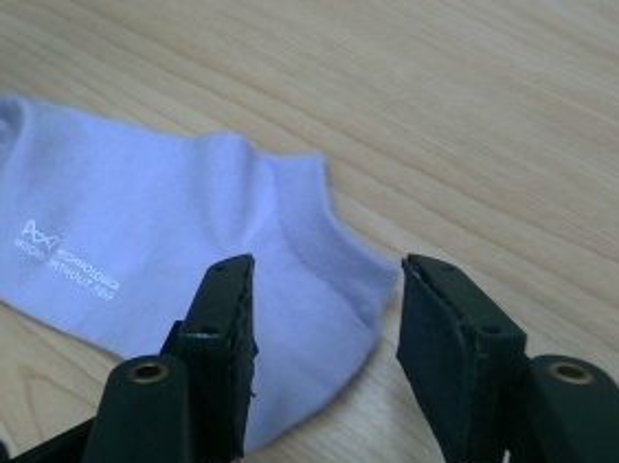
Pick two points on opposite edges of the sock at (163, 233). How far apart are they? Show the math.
Physical size ≈ 8.0 cm
Opposite edges: (96, 345), (224, 135)
Size in the image = √((224 - 96)² + (345 - 135)²) = 246 px
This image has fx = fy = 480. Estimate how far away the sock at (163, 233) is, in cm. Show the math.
Distance from the camera = focal length · physical size / size in the image = 480 · 8.0 / 246 = 15.6 cm
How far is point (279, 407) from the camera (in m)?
0.121
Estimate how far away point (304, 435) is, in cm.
12.6
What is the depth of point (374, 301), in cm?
13.0
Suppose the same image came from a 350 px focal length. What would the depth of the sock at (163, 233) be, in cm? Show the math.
Distance from the camera = focal length · physical size / size in the image = 350 · 8.0 / 246 = 11.4 cm
